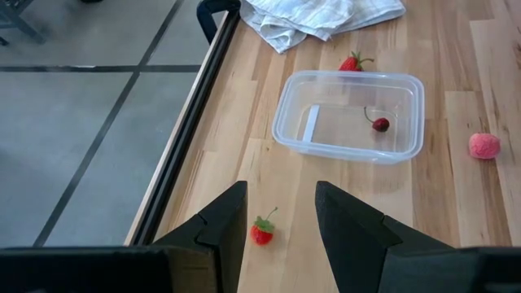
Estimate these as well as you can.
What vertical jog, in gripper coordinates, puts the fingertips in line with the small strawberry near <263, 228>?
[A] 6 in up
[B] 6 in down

B

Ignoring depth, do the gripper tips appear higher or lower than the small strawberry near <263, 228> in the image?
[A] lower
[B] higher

B

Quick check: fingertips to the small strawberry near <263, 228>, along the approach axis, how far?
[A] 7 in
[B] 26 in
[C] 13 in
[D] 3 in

A

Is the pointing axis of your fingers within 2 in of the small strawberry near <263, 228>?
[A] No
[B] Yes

A

